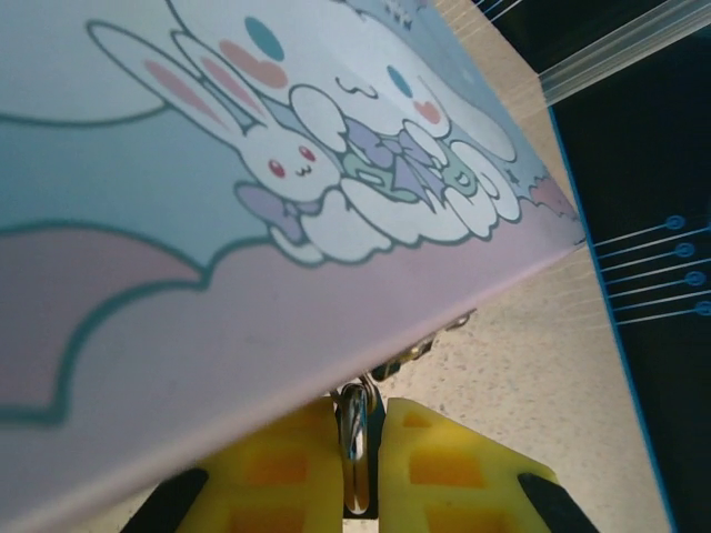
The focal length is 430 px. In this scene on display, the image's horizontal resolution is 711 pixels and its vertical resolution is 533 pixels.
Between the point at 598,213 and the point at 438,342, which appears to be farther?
the point at 598,213

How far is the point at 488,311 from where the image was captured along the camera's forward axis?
291mm

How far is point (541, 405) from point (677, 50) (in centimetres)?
54.0

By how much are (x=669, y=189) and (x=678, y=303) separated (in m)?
0.146

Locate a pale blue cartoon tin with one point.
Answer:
[222, 222]

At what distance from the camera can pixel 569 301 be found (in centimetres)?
42.4

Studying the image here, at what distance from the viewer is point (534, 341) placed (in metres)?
0.334

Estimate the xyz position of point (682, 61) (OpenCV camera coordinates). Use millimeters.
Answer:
(424, -265, 555)

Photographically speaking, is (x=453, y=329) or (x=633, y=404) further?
(x=633, y=404)

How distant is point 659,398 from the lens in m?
0.529

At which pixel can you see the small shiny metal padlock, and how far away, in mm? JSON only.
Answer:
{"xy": [356, 444], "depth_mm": 70}

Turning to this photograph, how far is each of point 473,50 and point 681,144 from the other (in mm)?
321

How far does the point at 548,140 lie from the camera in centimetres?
55.2

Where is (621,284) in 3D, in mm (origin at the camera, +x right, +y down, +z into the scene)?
(355, 25, 572)

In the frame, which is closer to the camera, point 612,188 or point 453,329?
point 453,329

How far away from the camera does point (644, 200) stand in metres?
0.565

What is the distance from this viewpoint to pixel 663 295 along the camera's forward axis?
0.538 metres

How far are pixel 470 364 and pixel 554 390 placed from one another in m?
0.126

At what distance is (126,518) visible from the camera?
10.9 centimetres
